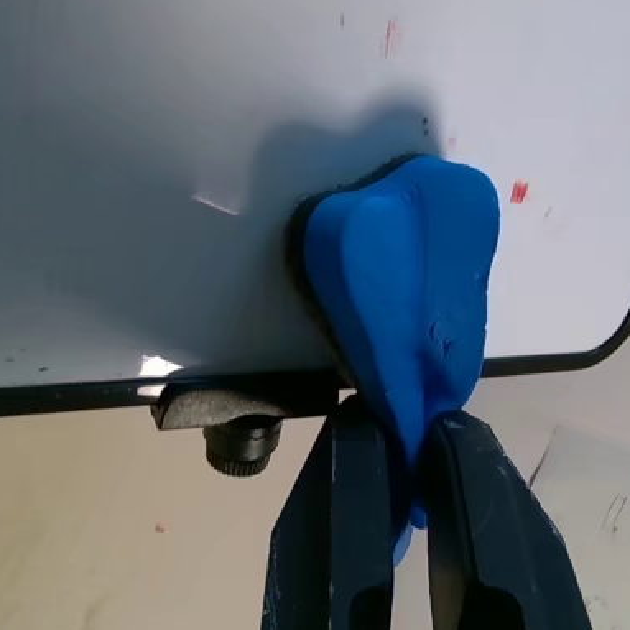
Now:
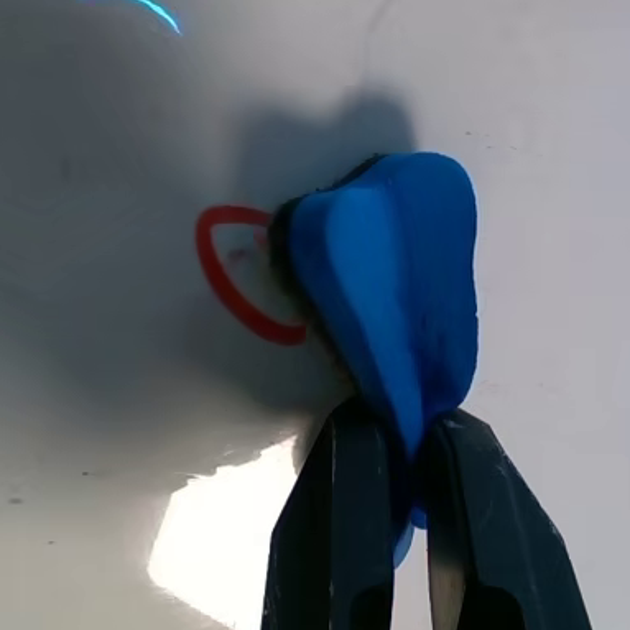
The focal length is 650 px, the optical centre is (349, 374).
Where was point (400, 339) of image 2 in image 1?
moved
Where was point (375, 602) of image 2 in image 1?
on the gripper
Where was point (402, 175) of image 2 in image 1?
moved
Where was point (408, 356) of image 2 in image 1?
moved
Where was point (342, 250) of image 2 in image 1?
moved
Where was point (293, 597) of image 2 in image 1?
on the gripper
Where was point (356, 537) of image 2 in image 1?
on the gripper
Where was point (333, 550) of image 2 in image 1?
on the gripper
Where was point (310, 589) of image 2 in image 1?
on the gripper
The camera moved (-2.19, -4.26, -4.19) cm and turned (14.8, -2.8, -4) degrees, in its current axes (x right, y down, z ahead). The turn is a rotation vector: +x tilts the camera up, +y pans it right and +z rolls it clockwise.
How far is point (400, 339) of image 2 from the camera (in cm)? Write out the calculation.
Match in image 1: it moved, so can't triangulate
Estimated depth: about 11.0 cm
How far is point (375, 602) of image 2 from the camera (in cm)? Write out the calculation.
Match in image 1: it moves with the camera, so can't triangulate
Estimated depth: about 8.1 cm
